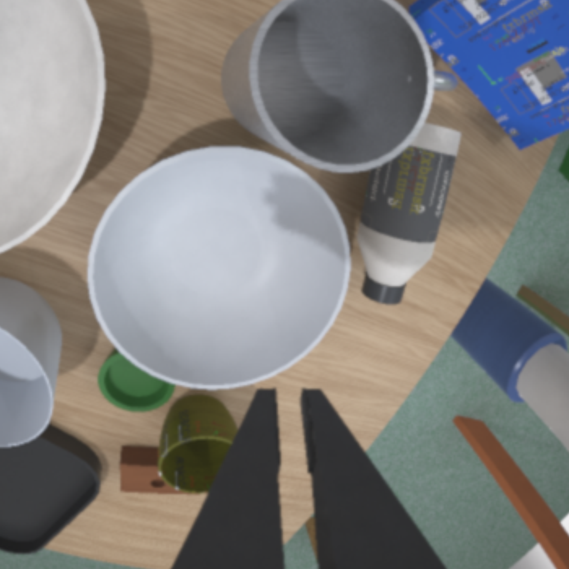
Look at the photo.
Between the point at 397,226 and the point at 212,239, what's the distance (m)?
0.118

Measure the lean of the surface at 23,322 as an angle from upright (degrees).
6

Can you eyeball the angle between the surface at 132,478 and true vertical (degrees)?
90

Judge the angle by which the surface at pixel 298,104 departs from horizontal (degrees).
0

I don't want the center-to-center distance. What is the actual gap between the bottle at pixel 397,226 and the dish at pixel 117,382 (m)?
0.146

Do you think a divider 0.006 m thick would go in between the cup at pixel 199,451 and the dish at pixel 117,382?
Yes

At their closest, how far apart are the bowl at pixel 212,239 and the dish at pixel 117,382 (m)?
0.022

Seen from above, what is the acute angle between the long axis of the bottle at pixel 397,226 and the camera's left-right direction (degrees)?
80

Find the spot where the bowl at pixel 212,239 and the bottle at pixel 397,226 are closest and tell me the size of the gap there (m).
0.022

